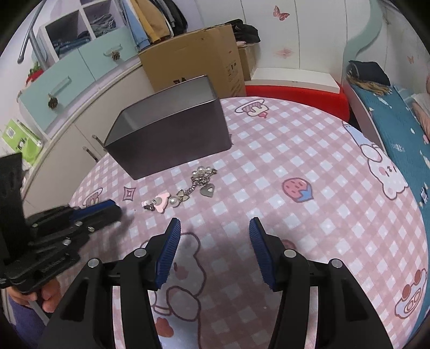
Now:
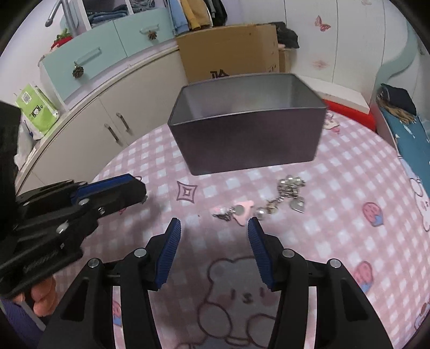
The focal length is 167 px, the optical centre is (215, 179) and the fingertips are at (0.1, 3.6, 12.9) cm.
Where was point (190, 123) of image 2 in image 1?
[119, 140]
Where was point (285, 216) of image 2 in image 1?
[195, 202]
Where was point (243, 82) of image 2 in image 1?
[172, 92]
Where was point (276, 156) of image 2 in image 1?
[195, 152]
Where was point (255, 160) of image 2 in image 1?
[177, 159]
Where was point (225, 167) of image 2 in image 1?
[154, 169]
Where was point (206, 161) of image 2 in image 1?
[139, 167]
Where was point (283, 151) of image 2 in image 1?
[200, 146]
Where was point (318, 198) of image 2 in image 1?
[228, 182]
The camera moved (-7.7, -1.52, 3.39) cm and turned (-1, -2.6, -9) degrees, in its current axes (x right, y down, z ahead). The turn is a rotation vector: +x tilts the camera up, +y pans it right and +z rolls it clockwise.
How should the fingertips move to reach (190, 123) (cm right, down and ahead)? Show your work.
Match in image 1: (119, 140)
Lens distortion: too large to triangulate
Depth ≈ 12.7 cm
Right of the camera ≈ -2.0 cm
Down from the camera ≈ -4.5 cm
Offset = (right, down, depth) - fingertips = (-2.0, -4.5, 12.7) - (0.1, 3.6, 12.9) = (-2.1, -8.1, -0.2) cm
Between the fingers? no
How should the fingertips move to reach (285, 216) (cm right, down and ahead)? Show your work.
Match in image 1: (195, 202)
Lens distortion: too large to triangulate
Depth ≈ 13.5 cm
Right of the camera ≈ 6.1 cm
Down from the camera ≈ 3.2 cm
Offset = (right, down, depth) - fingertips = (6.1, 3.2, 13.5) - (0.1, 3.6, 12.9) = (6.0, -0.4, 0.6) cm
Between the fingers? no
